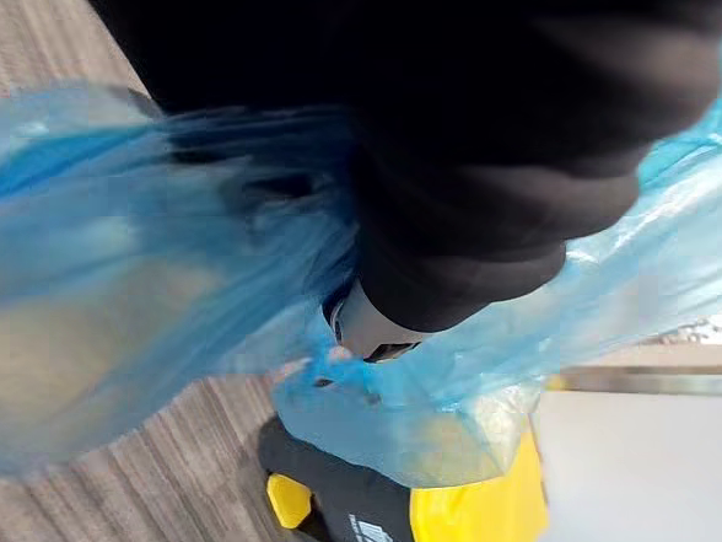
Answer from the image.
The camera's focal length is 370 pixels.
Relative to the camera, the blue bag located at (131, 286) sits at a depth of 4 inches.
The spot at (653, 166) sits 4 inches from the camera.
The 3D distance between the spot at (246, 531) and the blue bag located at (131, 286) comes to 28 inches.
